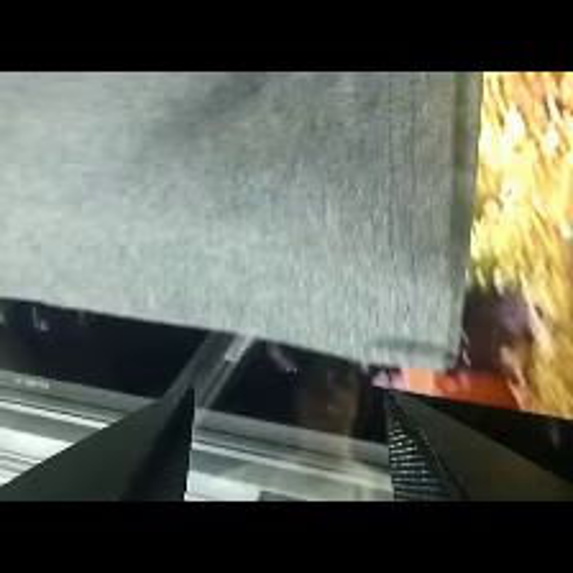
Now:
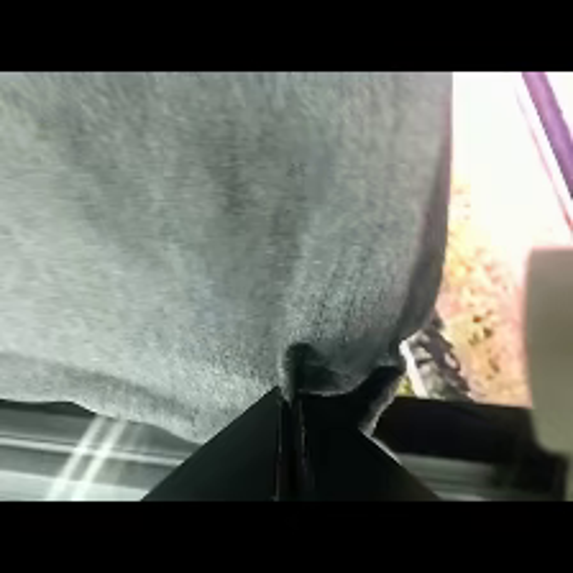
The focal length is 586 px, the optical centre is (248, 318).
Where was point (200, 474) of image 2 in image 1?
on the gripper
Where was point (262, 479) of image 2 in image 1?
on the gripper
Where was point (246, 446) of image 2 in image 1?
on the gripper
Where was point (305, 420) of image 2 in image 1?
on the gripper
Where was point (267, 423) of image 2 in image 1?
on the gripper
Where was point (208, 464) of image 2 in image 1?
on the gripper
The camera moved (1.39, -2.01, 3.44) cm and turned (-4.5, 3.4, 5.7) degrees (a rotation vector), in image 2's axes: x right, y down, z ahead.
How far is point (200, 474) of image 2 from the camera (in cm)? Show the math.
Match in image 1: it moves with the camera, so can't triangulate
Estimated depth ≈ 10.9 cm
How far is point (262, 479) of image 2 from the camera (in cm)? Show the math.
Match in image 1: it moves with the camera, so can't triangulate
Estimated depth ≈ 11.3 cm
